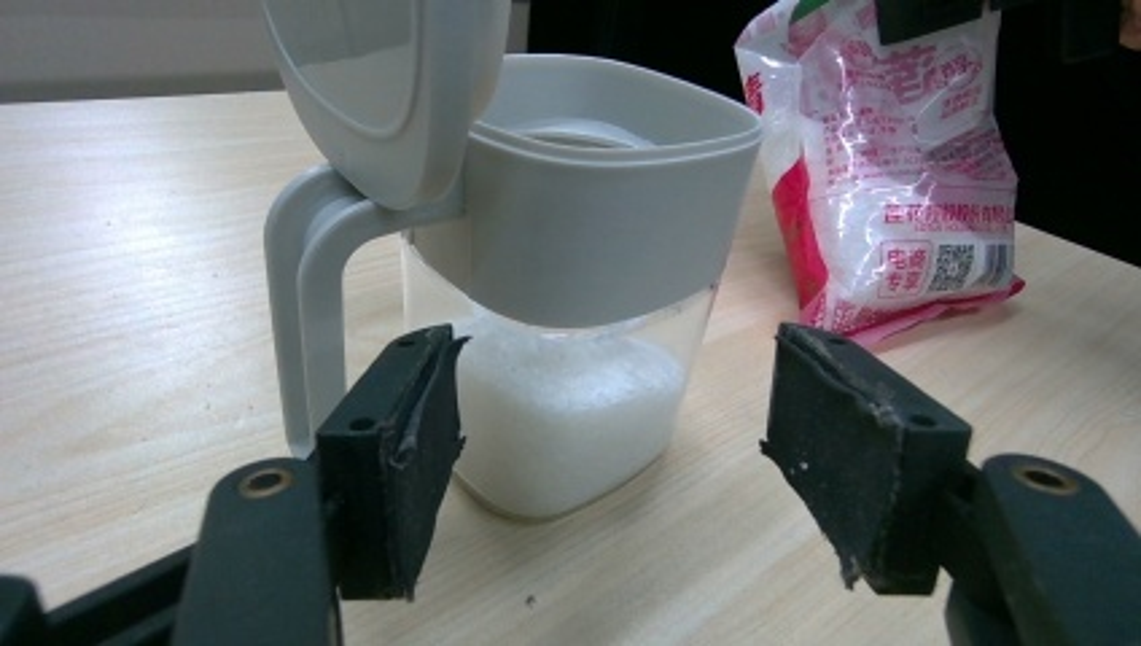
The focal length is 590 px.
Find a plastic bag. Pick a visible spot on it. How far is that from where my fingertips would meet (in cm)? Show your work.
Where the fingertips would meet: at (620, 362), depth ≈ 11.4 cm
Plastic bag: at (889, 170), depth ≈ 26.3 cm
Forward = object depth - fingertip depth = 26.3 - 11.4 = 14.9 cm
Right of the fingertips ≈ 13.5 cm
Down from the fingertips ≈ -7.7 cm
Distance = sqrt(forward^2 + right^2 + down^2) = sqrt(14.9^2 + 13.5^2 + (-7.7)^2) = 21.5 cm
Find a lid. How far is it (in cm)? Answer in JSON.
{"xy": [386, 60], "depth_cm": 7.9}
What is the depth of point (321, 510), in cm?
6.3
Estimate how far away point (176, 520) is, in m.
0.150
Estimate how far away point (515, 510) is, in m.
0.160
